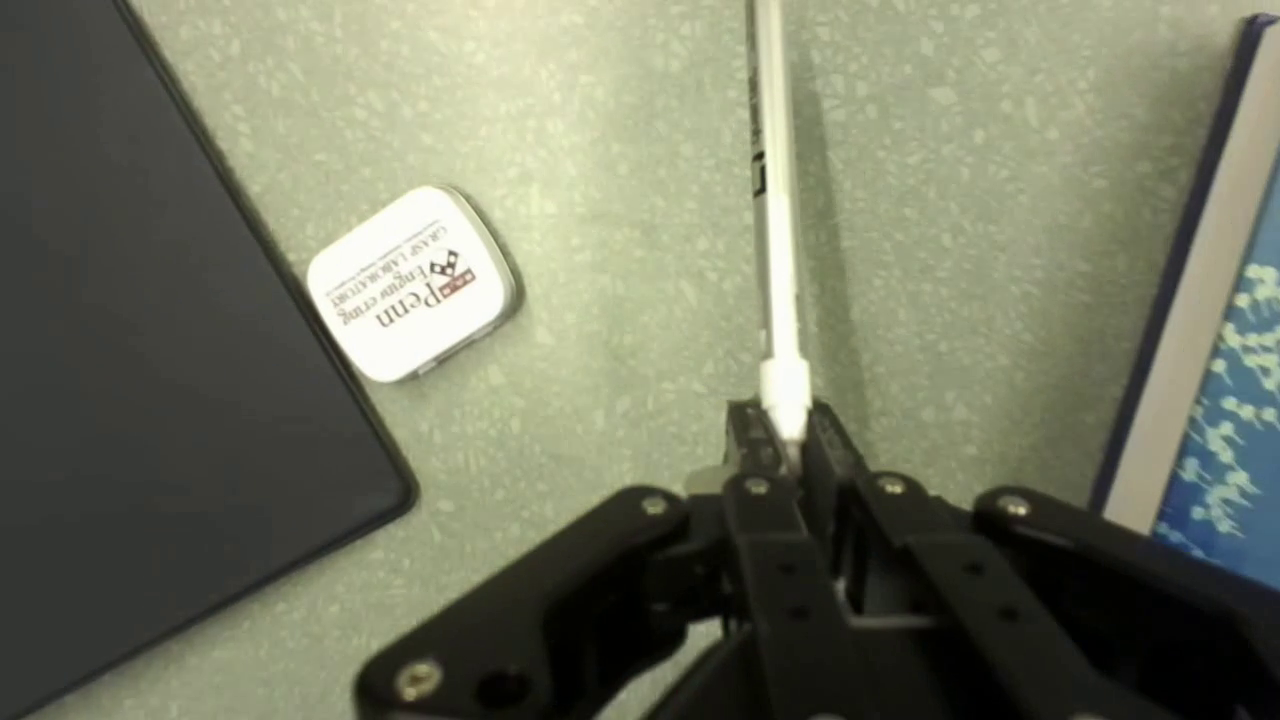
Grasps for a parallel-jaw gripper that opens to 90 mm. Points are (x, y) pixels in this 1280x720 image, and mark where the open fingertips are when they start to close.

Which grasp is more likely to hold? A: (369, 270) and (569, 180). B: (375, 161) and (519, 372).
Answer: B

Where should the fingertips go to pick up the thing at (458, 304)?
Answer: [[325, 346], [524, 221]]

